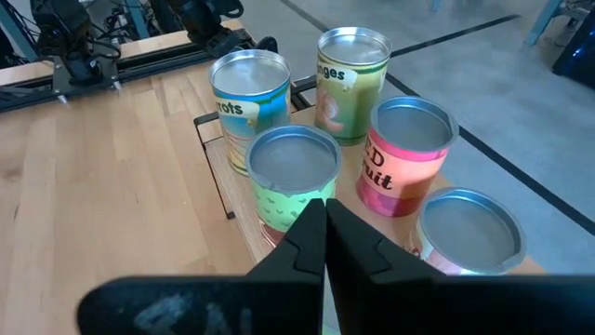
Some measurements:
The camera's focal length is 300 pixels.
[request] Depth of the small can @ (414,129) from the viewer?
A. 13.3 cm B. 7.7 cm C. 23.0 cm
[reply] C
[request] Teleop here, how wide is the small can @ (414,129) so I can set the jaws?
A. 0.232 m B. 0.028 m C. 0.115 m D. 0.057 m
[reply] D
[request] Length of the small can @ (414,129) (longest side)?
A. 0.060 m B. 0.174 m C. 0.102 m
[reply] C
